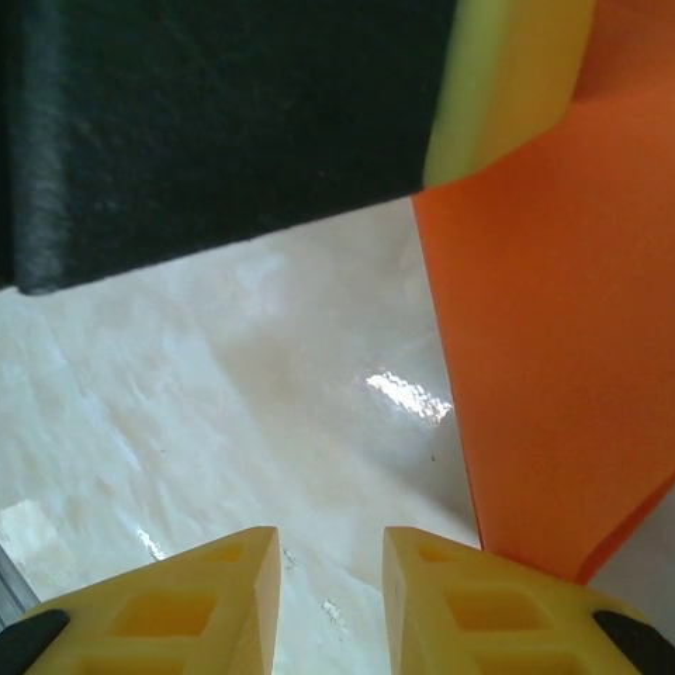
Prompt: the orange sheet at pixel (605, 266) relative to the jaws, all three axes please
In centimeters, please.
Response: 3.9 right, 4.8 up, 0.8 forward

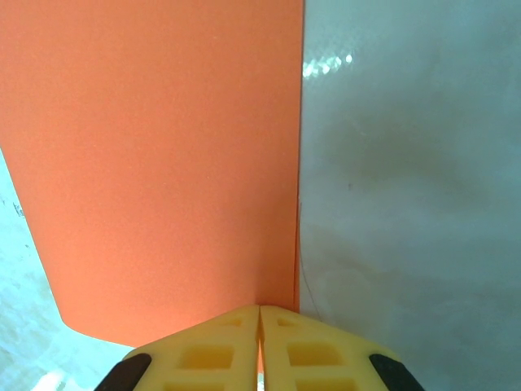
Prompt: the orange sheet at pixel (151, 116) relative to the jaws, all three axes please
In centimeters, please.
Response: 2.6 left, 5.7 up, 0.7 forward

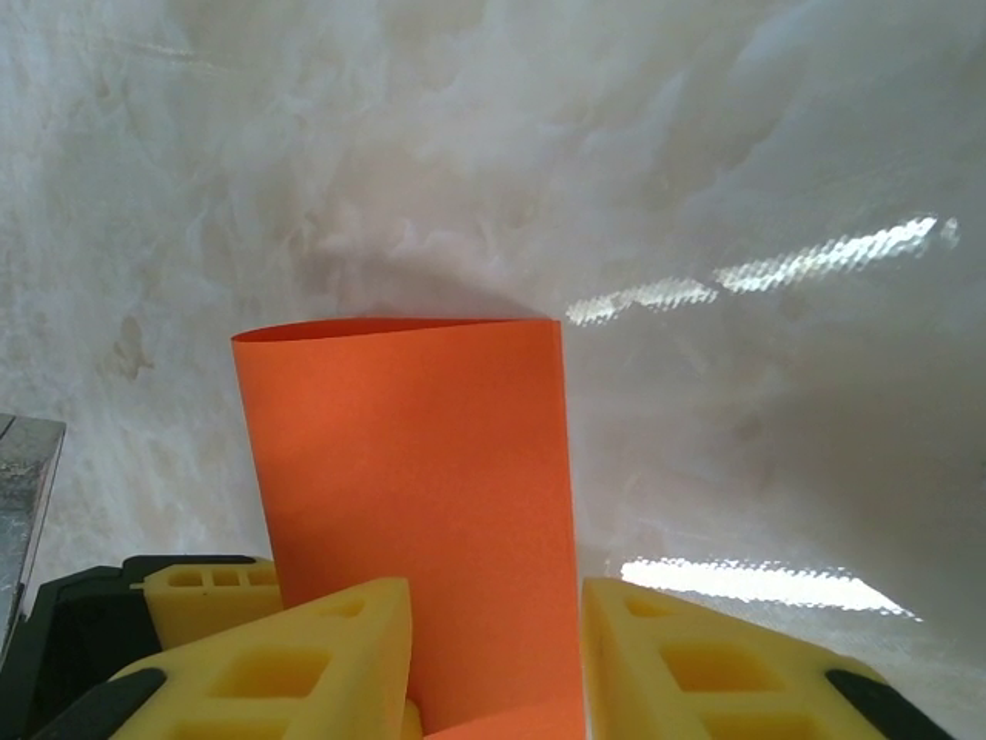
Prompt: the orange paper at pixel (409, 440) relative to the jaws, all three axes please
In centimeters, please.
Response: 1.8 left, 0.6 up, 3.9 forward

